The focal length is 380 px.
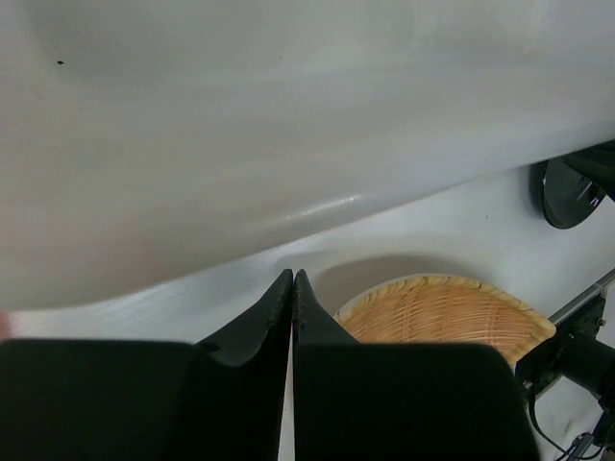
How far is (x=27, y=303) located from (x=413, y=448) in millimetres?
199

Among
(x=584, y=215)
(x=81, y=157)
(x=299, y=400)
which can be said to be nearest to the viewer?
(x=299, y=400)

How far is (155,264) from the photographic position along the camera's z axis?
0.643 ft

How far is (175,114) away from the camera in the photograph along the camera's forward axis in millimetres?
179

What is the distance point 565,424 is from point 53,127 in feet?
2.68

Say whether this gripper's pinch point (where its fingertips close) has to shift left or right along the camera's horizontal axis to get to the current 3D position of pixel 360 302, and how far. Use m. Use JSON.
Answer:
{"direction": "right", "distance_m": 0.037}

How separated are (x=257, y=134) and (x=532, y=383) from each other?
48.9cm

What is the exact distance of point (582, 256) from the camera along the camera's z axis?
47.1 centimetres

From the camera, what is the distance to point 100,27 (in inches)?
6.02

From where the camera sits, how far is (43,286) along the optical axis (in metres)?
0.17

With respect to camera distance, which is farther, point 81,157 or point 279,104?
point 279,104

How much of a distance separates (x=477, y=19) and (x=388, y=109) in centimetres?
9.3

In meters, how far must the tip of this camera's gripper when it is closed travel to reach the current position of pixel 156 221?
0.08

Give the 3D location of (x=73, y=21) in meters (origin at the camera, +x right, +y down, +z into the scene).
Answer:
(-0.093, -0.084, 0.148)

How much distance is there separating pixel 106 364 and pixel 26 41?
6.52 inches

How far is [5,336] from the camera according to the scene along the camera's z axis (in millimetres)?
171

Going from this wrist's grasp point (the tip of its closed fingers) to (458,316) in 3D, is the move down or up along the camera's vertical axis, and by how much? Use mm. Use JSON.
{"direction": "down", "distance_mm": 55}

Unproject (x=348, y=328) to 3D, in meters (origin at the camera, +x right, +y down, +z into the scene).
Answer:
(0.028, 0.064, 0.255)

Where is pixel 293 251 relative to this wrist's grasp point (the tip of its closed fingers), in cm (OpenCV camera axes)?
(-0.3, -0.6, 8.9)

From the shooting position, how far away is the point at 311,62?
204mm

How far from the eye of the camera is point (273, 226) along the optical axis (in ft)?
0.73

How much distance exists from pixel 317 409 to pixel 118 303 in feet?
0.62

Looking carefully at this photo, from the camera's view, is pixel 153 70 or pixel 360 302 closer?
pixel 153 70

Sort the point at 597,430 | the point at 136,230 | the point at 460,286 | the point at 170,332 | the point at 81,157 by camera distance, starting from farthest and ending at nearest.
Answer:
1. the point at 597,430
2. the point at 460,286
3. the point at 170,332
4. the point at 136,230
5. the point at 81,157

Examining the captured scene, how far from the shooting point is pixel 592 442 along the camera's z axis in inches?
28.99

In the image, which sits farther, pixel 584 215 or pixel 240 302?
pixel 584 215

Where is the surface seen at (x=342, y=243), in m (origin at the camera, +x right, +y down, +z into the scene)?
(0.024, 0.006, 0.258)
